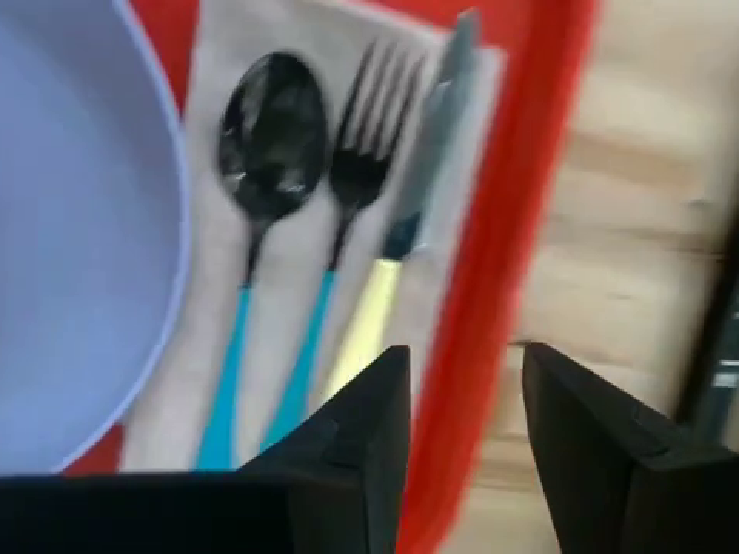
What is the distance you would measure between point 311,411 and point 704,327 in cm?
19.9

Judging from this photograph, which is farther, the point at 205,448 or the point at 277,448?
the point at 205,448

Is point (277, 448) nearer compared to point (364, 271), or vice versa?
point (277, 448)

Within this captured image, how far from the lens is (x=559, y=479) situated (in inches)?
3.10

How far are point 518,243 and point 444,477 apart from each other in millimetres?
111

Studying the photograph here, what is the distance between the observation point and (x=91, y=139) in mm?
208

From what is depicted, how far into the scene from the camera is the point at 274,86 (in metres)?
0.20

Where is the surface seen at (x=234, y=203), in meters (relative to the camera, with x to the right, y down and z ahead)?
(-0.055, -0.030, 0.212)

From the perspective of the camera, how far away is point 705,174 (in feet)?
0.75

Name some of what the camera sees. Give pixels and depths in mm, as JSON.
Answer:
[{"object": "spoon", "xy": [273, 113], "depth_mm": 206}, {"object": "tan napkin", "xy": [208, 362], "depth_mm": 222}, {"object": "fork", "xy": [371, 106], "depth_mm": 206}, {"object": "knife", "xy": [431, 146], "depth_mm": 212}]

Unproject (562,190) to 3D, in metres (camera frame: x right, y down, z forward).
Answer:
(0.091, -0.041, 0.228)

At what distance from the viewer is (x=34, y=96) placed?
20.4 centimetres

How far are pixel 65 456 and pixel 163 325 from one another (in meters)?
0.06

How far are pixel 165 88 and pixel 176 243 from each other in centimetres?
6.1

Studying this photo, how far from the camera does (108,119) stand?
206 millimetres

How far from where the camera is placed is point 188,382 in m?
0.22

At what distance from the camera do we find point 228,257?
21.6 cm

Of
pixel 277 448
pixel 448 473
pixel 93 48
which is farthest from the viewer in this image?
pixel 448 473
